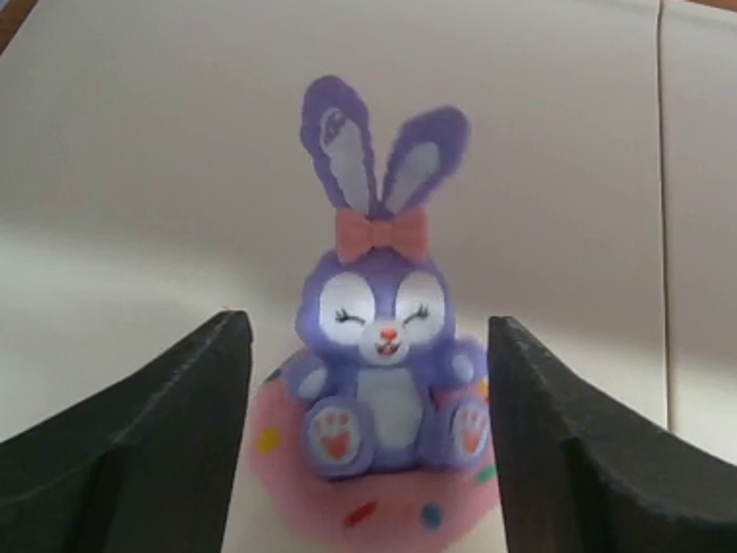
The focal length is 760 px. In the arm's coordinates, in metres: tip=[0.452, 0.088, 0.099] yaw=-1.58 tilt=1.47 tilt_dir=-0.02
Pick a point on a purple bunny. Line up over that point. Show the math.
Purple bunny: at (373, 325)
Going straight down, the gripper lands at: (364, 367)
Error right in the picture ~ 0.002 m
Error up in the picture ~ 0.008 m
Picture right, in the arm's axes = (cos(yaw), sin(yaw)) = (cos(-1.58), sin(-1.58)) = (-0.009, -1.000)
Picture up, in the arm's axes = (-sin(yaw), cos(yaw)) = (1.000, -0.009)
Move = error right * picture right + error up * picture up = 0.002 * (-0.009, -1.000) + 0.008 * (1.000, -0.009) = (0.008, -0.002) m
Goal = tip + move = (0.452, 0.088) + (0.008, -0.002) = (0.460, 0.086) m
Length of the move = sqrt(0.008**2 + (-0.002)**2) = 0.008 m
Already lined up (within 0.02 m)? 0.008 < 0.02, so yes
